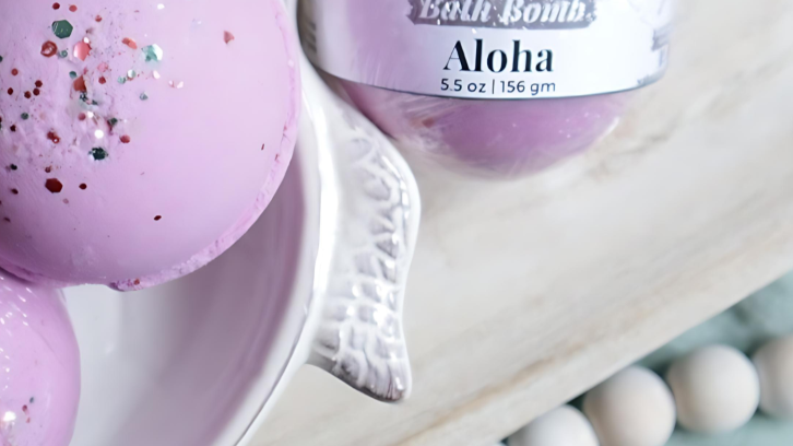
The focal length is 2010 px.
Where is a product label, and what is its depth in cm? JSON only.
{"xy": [487, 38], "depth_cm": 34.4}
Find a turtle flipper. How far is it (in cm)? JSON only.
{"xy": [368, 257], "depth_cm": 34.3}
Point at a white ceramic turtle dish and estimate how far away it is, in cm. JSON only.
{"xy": [128, 339], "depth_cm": 36.2}
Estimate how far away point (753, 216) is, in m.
0.408
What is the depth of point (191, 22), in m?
0.293
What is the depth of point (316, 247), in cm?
33.5
